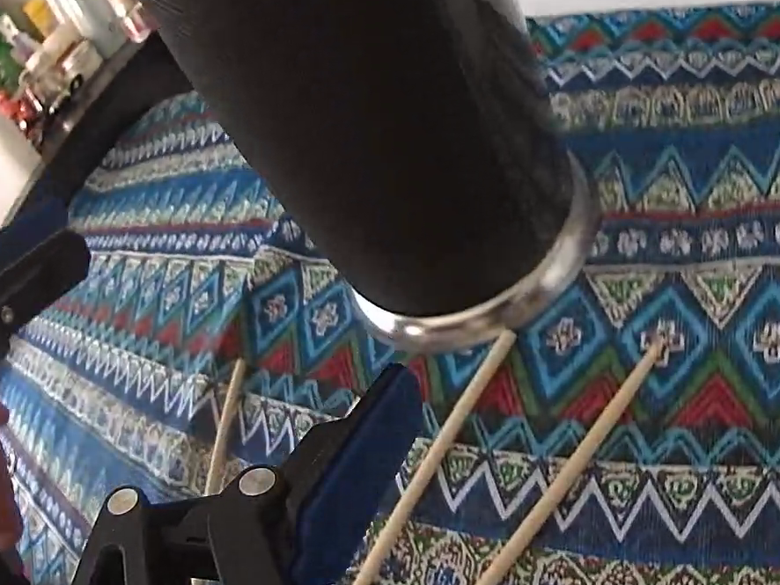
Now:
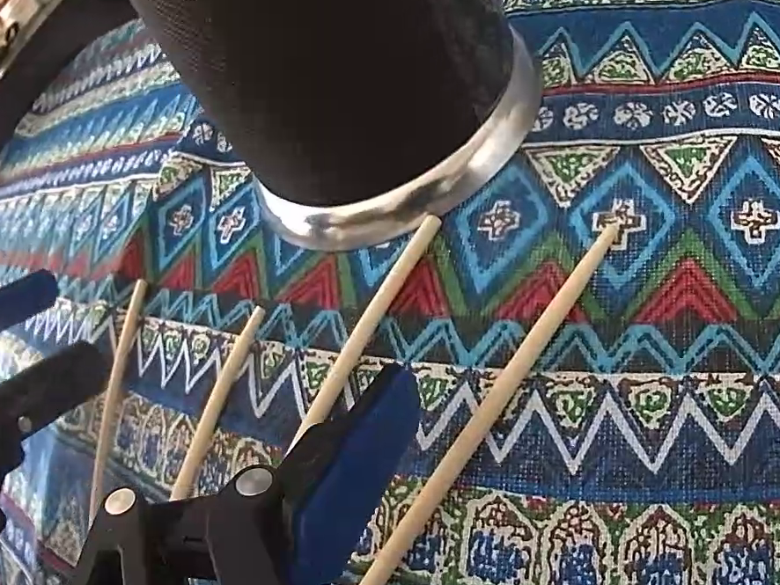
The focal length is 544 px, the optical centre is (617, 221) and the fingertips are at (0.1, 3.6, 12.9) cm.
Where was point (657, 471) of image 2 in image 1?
[684, 540]
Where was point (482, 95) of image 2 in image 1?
[545, 215]
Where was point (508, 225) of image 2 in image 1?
[571, 341]
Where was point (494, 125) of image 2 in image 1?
[560, 245]
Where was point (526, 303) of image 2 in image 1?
[587, 406]
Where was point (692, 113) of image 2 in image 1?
[726, 242]
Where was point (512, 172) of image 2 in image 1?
[575, 293]
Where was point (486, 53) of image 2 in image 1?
[543, 172]
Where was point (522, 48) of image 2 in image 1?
[579, 170]
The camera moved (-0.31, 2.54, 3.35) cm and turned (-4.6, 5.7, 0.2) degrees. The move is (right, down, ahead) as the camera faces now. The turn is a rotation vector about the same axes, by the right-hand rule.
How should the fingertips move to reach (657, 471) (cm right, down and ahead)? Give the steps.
In image 1: (684, 540)
Lens distortion: too large to triangulate
Depth ~ 10.9 cm
Right of the camera ~ 0.9 cm
Down from the camera ~ 5.4 cm
Offset = (right, down, depth) - fingertips = (0.9, 5.4, 10.9) - (0.1, 3.6, 12.9) = (0.8, 1.8, -2.0) cm
Would closing now pinch that exact spot? maybe
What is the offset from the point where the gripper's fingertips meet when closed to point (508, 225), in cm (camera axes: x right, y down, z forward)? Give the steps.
In image 1: (571, 341)
Lens distortion: small
With the camera's turn undone = (571, 341) rotated by (4.6, -5.7, -0.2) degrees = (517, 297)
Shift in y = 297 - 225 = 72 px
Pixels from centre = 297 - 221 = 76 px
Depth = (focal length * move down - pixels from centre * move ahead) / shift = (544 * 2.54 - 76 * 3.35) / 72 = (1381.76 - 254.6) / 72 = 1127.16 / 72 = 15.7 cm
Right of the camera = (x - centre x) * depth / focal length = (508 - 617) * 15.7 / 544 = -3.1 cm
Down from the camera = (y - centre y) * depth / focal length = (225 - 221) * 15.7 / 544 = 0.1 cm
Offset = (right, down, depth) - fingertips = (-3.1, 0.1, 15.7) - (0.1, 3.6, 12.9) = (-3.2, -3.5, 2.8) cm
Would closing now pinch that exact spot? no
